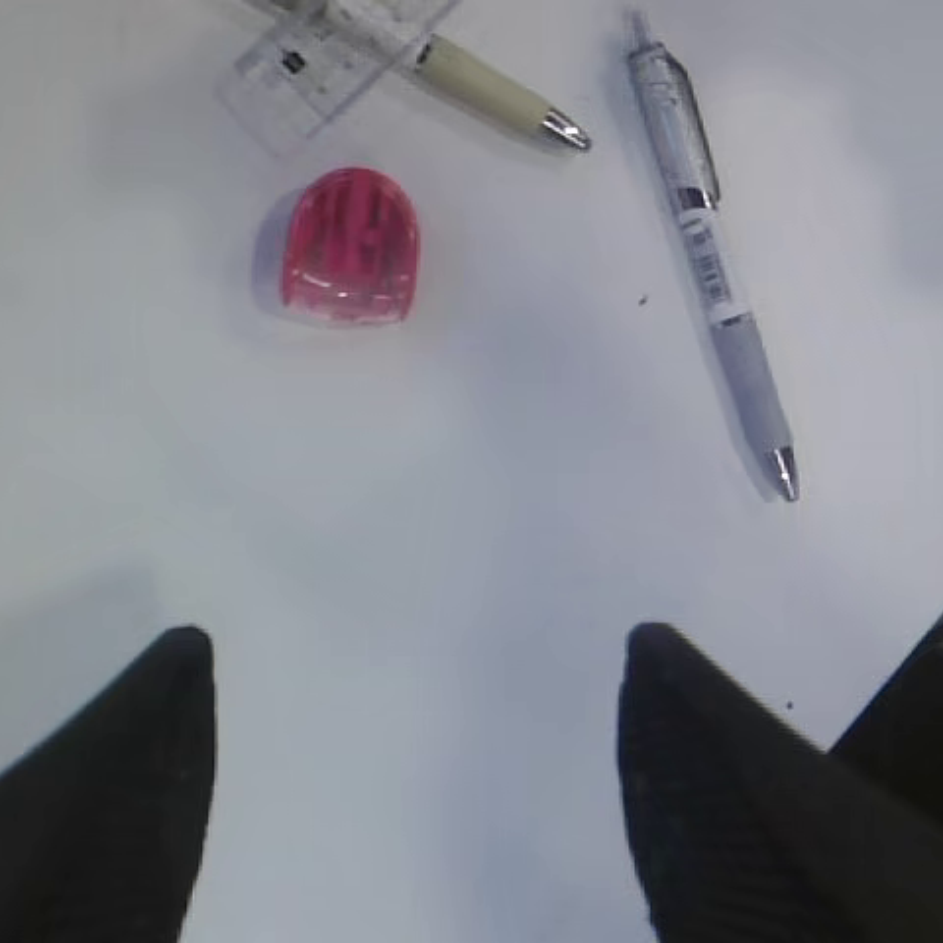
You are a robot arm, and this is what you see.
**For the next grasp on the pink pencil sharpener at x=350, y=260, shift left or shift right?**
left

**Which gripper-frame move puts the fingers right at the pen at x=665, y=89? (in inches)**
right 2.8 in; up 2.6 in; forward 7.7 in

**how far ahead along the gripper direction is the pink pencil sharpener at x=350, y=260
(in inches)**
6.3 in

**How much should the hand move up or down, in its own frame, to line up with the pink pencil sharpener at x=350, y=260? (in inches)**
up 1.0 in

